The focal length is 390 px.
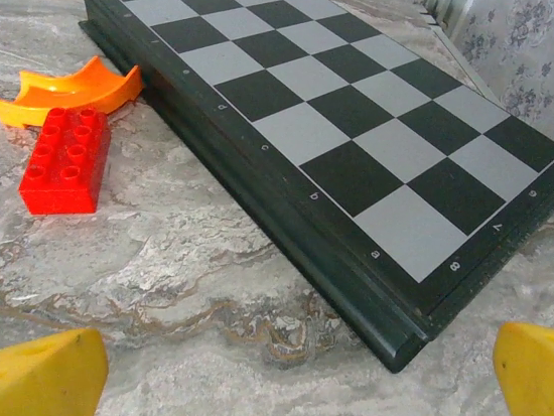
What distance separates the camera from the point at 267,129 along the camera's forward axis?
0.214 meters

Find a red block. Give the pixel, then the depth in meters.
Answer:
[63,161], 0.212 meters

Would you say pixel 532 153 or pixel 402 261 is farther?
pixel 532 153

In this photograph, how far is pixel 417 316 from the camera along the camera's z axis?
0.500 feet

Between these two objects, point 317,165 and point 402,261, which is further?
point 317,165

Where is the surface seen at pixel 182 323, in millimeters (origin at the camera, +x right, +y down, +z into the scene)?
(-43, 53, 183)

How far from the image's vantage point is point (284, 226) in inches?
8.17

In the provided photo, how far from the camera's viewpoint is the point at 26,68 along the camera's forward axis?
0.287 metres

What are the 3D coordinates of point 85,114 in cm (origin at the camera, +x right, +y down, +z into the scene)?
(-11.2, -5.5, 23.4)

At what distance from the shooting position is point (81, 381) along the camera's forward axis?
89mm

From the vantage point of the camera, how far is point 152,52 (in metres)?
0.249

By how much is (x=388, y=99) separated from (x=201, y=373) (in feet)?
0.626

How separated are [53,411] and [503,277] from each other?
224mm

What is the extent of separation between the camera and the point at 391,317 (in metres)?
0.164

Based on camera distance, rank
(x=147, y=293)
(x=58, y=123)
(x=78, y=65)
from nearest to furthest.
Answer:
(x=147, y=293) < (x=58, y=123) < (x=78, y=65)

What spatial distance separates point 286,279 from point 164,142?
12.3 cm

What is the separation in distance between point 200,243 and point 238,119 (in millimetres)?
70

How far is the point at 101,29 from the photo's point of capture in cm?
30.2
